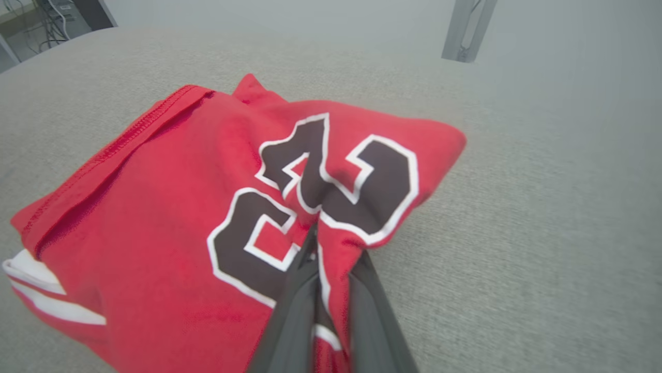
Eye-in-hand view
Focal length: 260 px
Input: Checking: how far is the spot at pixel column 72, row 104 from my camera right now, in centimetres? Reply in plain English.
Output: Measured from the camera, the spot at pixel column 72, row 104 is 26.4 cm away.
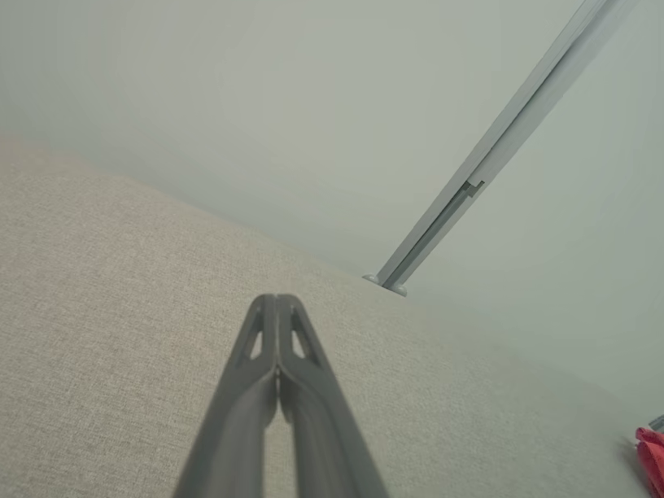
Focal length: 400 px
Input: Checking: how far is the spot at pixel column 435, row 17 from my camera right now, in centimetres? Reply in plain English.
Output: Measured from the camera, the spot at pixel column 435, row 17 is 64.4 cm away.
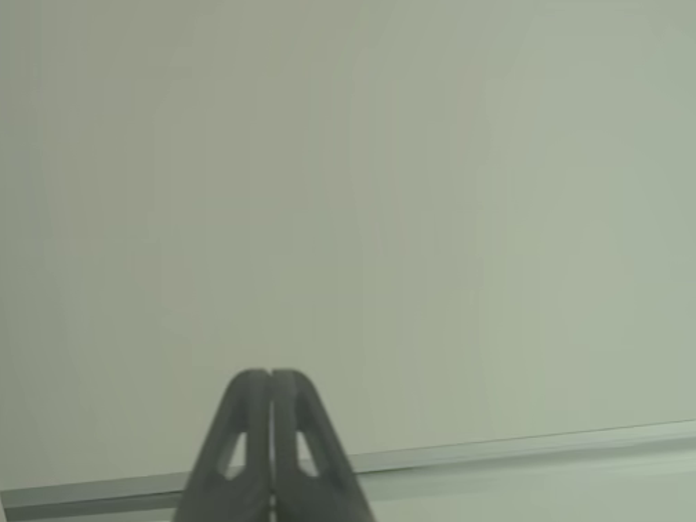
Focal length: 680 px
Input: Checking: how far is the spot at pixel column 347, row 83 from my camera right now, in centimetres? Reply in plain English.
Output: Measured from the camera, the spot at pixel column 347, row 83 is 68.1 cm away.
